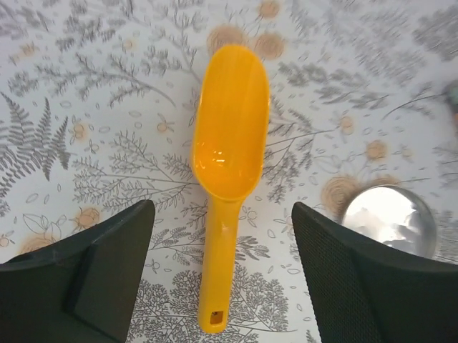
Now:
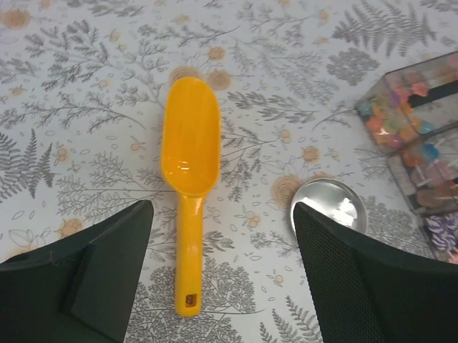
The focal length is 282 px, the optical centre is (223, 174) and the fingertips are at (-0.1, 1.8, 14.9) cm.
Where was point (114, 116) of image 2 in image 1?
[139, 87]
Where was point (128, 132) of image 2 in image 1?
[155, 108]
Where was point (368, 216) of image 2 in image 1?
[438, 235]
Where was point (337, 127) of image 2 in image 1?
[415, 117]
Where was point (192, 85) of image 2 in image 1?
[238, 57]
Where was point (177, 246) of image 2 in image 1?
[205, 252]
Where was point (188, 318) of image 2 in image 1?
[212, 333]
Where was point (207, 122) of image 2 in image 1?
[253, 105]
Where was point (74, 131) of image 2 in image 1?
[93, 104]
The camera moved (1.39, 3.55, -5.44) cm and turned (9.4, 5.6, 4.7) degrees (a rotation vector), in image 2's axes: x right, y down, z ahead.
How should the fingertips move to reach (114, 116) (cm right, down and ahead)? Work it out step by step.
Same point in image 1: (139, 87)
Lens distortion: small
With the camera's turn undone = (139, 87) rotated by (-9.4, -5.6, -4.7) degrees = (106, 142)
Shift in y = 142 - 116 = 26 px
Pixels from centre = 142 - 174 = -32 px
Depth = (focal length * move down - pixels from centre * move ahead) / shift = (282 * 3.55 - (-32) * (-5.44)) / 26 = (1001.1 - 174.08) / 26 = 827.02 / 26 = 31.8 cm
Right of the camera = (x - centre x) * depth / focal length = (114 - 223) * 31.8 / 282 = -12.3 cm
Down from the camera = (y - centre y) * depth / focal length = (116 - 174) * 31.8 / 282 = -6.5 cm
From the fingertips = (right, down, depth) - fingertips = (-12.3, -6.5, 31.8) - (-0.1, 1.8, 14.9) = (-12.2, -8.3, 16.9) cm
Between the fingers? no
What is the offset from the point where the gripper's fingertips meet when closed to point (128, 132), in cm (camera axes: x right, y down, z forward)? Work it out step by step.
Same point in image 1: (155, 108)
Lens distortion: small
With the camera's turn undone = (155, 108) rotated by (-9.4, -5.6, -4.7) degrees = (124, 161)
Shift in y = 161 - 132 = 29 px
Pixels from centre = 161 - 174 = -13 px
Depth = (focal length * move down - pixels from centre * move ahead) / shift = (282 * 3.55 - (-13) * (-5.44)) / 29 = (1001.1 - 70.72) / 29 = 930.38 / 29 = 32.1 cm
Right of the camera = (x - centre x) * depth / focal length = (128 - 223) * 32.1 / 282 = -10.8 cm
Down from the camera = (y - centre y) * depth / focal length = (132 - 174) * 32.1 / 282 = -4.8 cm
From the fingertips = (right, down, depth) - fingertips = (-10.8, -4.8, 32.1) - (-0.1, 1.8, 14.9) = (-10.7, -6.6, 17.2) cm
Between the fingers? no
